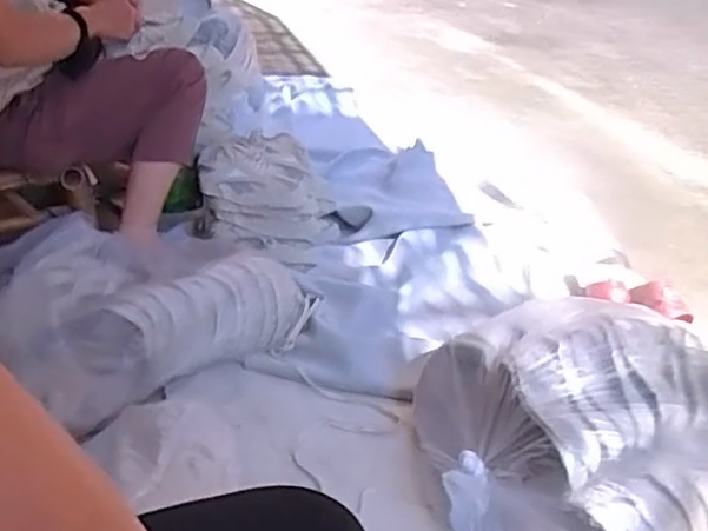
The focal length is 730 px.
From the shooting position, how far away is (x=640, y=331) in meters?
1.017

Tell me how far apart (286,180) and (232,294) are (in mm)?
377

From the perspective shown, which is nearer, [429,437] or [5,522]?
[5,522]

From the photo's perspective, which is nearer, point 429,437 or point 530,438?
point 530,438

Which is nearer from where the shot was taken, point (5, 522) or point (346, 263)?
point (5, 522)

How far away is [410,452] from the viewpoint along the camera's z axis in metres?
1.051

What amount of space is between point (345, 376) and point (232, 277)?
9.53 inches

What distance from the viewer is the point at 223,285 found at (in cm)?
114.2

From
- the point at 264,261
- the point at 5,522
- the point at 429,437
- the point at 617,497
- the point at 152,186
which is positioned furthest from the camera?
the point at 152,186

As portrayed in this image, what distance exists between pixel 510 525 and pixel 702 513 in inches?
8.35

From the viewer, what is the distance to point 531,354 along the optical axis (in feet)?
3.200

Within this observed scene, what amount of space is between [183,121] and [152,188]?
0.469ft

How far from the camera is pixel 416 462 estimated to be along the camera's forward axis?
40.58 inches

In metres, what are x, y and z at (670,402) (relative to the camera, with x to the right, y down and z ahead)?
(0.373, 0.163, 0.890)

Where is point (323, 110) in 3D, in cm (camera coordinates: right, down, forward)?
(-9.9, -48.0, 226.8)

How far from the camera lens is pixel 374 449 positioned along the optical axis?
1.065m

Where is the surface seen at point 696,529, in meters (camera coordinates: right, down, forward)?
(0.388, 0.301, 0.852)

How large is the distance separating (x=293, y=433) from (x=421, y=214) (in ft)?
2.417

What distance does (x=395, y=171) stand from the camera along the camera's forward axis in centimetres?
187.8

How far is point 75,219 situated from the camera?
1.249m

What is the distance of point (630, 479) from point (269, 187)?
83.0cm

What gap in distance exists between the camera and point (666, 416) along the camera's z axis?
2.917ft

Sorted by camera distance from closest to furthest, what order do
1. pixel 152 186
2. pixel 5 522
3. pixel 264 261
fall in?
pixel 5 522, pixel 264 261, pixel 152 186
